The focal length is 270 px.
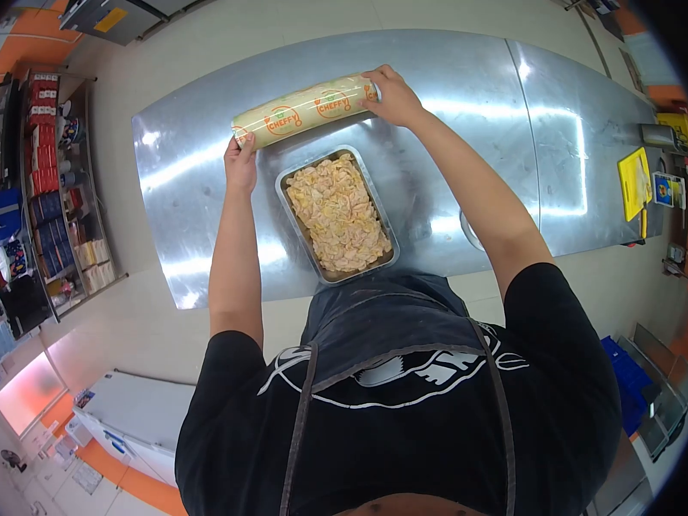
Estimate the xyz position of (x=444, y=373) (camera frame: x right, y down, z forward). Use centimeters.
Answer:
(9.1, 10.0, 20.6)

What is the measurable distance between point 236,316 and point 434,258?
51.0 cm

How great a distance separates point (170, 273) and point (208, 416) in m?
0.66

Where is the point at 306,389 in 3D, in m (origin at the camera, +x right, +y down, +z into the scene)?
(-0.033, 0.122, 0.222)

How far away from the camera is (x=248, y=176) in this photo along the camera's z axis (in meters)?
0.51

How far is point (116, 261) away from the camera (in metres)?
1.53

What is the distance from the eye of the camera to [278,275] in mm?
704

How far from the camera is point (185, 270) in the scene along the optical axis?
2.345 feet

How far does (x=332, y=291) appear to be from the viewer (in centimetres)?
67.1

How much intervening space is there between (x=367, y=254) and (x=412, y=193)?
19.1cm

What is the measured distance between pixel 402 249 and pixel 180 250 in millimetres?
653

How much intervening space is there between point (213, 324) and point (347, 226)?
1.245 ft

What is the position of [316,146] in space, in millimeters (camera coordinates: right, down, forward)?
(-64, -278, 611)

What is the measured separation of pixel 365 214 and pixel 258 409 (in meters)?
0.49

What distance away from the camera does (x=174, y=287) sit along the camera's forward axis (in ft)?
2.42

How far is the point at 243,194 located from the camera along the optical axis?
1.628ft

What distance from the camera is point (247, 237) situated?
1.601 feet

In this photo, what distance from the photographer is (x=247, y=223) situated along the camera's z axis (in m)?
0.50
